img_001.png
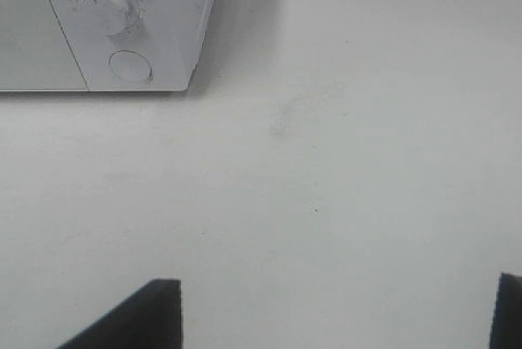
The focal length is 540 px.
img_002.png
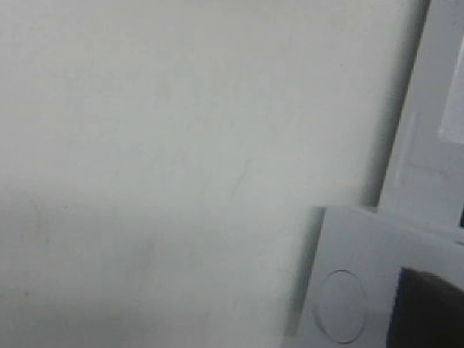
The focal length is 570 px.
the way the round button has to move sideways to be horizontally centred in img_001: right.
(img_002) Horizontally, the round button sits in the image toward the right.
